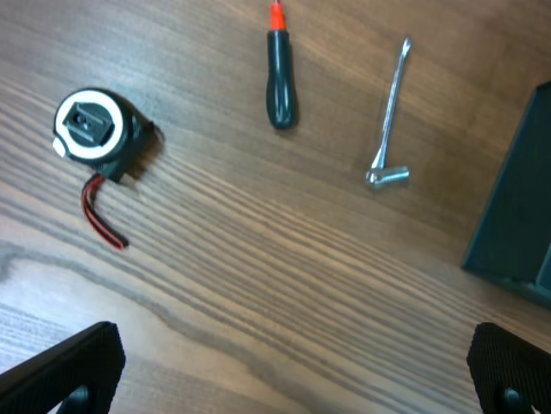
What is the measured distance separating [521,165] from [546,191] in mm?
48

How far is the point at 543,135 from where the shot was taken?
0.923ft

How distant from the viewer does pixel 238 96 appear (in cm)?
30.0

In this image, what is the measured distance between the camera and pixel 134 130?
26.0 centimetres

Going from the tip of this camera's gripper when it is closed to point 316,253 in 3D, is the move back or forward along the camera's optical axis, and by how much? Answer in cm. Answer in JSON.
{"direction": "forward", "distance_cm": 20.8}

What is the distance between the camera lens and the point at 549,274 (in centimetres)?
31.8

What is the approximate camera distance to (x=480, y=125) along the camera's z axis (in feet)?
1.039

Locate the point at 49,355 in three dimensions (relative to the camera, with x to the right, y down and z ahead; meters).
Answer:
(-0.044, 0.029, 0.075)

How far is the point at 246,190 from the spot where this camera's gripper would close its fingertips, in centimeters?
21.2

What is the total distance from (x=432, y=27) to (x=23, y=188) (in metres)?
0.353

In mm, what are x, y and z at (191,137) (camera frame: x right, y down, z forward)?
(-66, -54, 296)

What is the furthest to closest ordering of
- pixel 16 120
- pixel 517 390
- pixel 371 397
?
pixel 371 397, pixel 16 120, pixel 517 390

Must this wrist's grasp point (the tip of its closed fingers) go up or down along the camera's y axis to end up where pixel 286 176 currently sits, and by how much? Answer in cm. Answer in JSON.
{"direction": "up", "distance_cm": 5.9}

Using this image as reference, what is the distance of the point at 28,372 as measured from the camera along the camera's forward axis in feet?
0.226

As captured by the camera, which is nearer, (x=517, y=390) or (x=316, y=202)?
(x=517, y=390)

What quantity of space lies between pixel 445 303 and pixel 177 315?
0.224 meters

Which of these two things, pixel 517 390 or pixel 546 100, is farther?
pixel 546 100

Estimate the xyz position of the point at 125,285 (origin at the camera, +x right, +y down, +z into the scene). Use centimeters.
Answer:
(-11.4, 6.0, 29.1)

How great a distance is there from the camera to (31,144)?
11.27 inches

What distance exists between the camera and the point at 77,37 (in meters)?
0.290

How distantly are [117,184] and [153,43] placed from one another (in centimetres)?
11.3

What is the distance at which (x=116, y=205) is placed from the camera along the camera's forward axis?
29.1 cm

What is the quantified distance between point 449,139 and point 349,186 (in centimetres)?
9.9

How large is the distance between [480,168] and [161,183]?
27.0cm

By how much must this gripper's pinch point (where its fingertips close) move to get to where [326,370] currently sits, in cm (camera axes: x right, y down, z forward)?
(3.7, 10.1, 20.8)

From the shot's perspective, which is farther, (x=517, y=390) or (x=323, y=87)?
(x=323, y=87)

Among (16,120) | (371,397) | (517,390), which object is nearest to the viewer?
(517,390)
